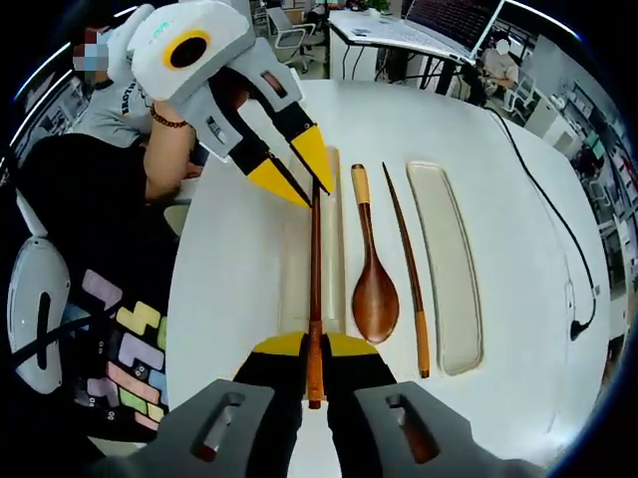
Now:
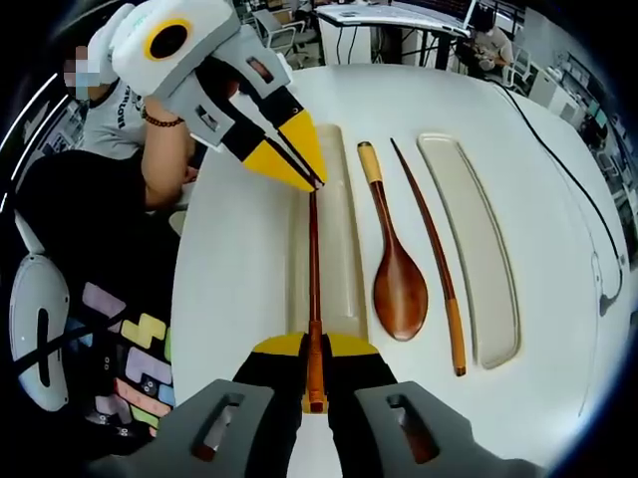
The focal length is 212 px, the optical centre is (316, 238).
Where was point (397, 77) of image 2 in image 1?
[397, 100]
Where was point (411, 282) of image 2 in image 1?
[385, 294]
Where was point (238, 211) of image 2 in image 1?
[238, 216]
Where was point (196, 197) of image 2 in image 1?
[198, 199]
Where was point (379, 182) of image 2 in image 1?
[366, 204]
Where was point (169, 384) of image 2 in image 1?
[160, 370]
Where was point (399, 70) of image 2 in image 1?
[399, 92]
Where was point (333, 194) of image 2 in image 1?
[326, 209]
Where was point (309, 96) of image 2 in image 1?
[315, 109]
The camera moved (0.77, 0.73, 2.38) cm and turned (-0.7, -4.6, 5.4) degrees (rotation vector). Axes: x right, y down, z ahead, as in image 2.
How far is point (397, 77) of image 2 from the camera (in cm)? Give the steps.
Match in image 1: (397, 100)
Lens distortion: too large to triangulate
Estimated depth ~ 26.3 cm
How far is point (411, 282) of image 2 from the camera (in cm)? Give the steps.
Match in image 1: (385, 294)
Lens distortion: too large to triangulate
Estimated depth ~ 13.3 cm
